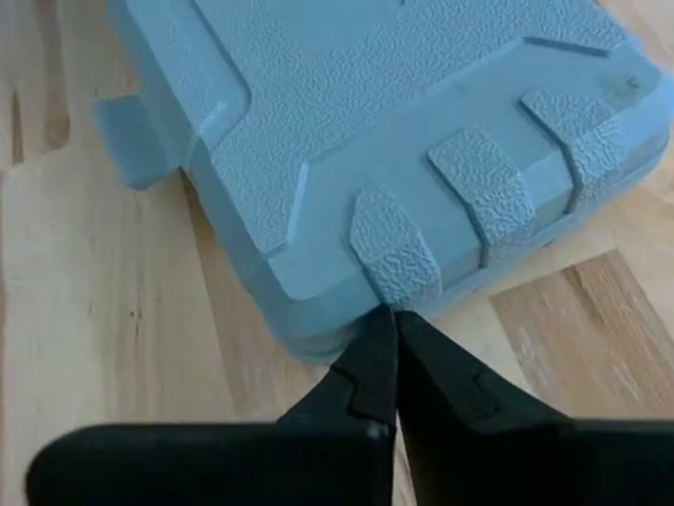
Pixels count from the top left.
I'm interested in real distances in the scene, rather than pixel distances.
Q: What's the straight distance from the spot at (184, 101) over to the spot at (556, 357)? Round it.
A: Approx. 13 centimetres
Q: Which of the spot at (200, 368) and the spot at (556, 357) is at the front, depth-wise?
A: The spot at (556, 357)
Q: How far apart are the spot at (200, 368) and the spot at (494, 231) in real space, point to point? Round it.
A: Approx. 11 centimetres
